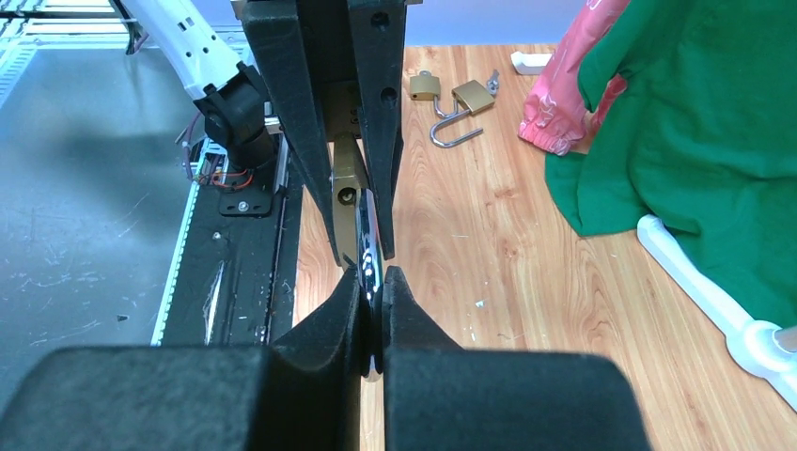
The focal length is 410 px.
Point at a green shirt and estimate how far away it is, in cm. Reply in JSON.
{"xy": [690, 162], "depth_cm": 45.3}
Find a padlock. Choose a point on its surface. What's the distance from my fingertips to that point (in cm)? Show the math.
Where the fingertips would meet: at (378, 276), depth ~ 14.9 cm
Padlock: at (424, 84), depth ~ 65.5 cm
Forward = object depth - fingertip depth = 65.5 - 14.9 = 50.6 cm
Right of the fingertips ~ 5.4 cm
Down from the fingertips ~ -24.5 cm
Distance = sqrt(forward**2 + right**2 + down**2) = sqrt(50.6**2 + 5.4**2 + (-24.5)**2) = 56.5 cm
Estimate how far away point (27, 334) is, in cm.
46.1
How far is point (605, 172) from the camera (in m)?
0.53
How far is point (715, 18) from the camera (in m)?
0.35
